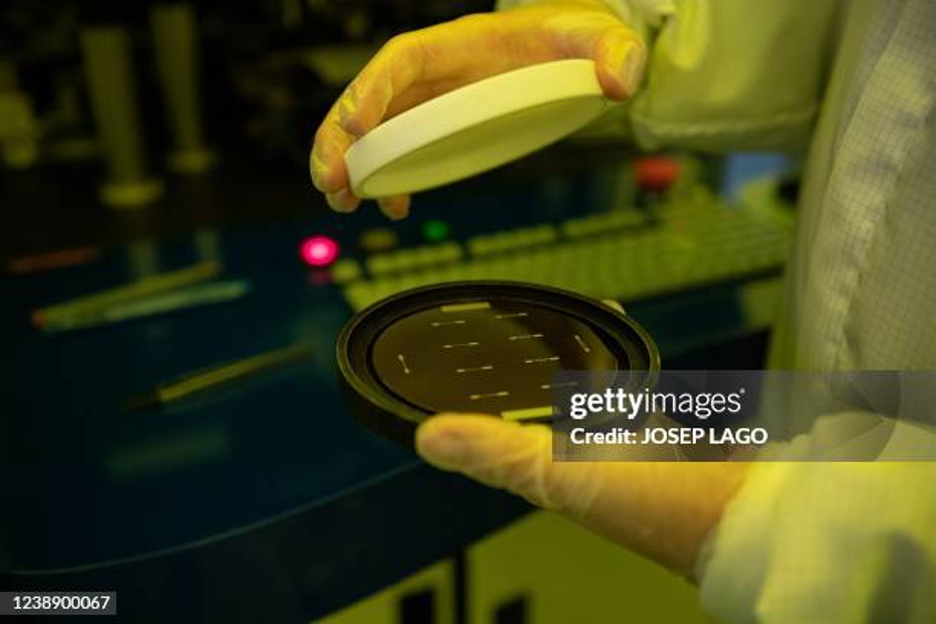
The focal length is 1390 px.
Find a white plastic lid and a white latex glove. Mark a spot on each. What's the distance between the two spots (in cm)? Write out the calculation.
White plastic lid: at (476, 127), depth: about 65.0 cm
White latex glove: at (591, 488), depth: about 61.4 cm
Gap in the image plane: about 17.2 cm
Depth gap = 65.0 - 61.4 = 3.6 cm
Straight-line distance = sqrt(gap in the image plane^2 + depth gap^2) = sqrt(17.2^2 + 3.6^2) = 17.6 cm
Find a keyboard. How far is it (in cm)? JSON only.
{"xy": [595, 256], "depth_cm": 97.6}
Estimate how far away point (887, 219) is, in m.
0.690
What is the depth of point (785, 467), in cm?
61.9
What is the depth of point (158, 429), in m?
0.790
